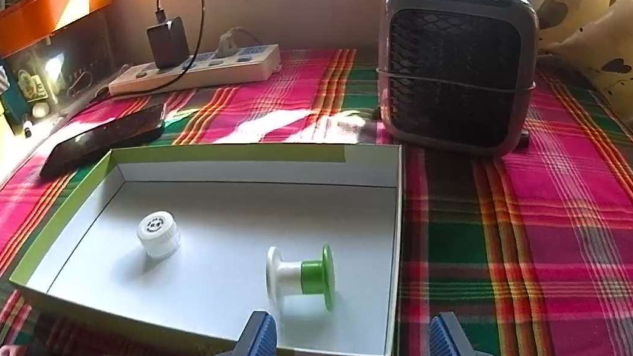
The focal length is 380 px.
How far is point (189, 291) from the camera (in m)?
0.206
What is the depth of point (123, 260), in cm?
22.5
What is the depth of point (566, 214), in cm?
24.0
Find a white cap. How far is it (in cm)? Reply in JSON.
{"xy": [158, 231], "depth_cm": 21.6}
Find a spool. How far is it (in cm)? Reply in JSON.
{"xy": [303, 278], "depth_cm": 17.4}
